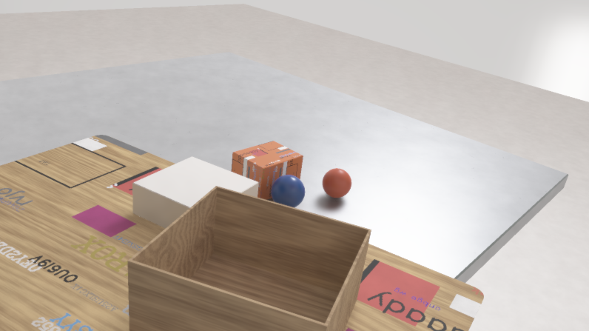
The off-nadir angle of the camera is 65°.
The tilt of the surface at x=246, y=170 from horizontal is 90°.
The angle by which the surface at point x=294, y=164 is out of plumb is 0°.
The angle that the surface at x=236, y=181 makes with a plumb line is 90°.
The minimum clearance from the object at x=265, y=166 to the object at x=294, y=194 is 5mm.
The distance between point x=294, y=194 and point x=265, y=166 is 52mm.
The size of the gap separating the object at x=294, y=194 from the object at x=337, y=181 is 38mm.
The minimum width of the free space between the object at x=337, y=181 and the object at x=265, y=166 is 31mm.
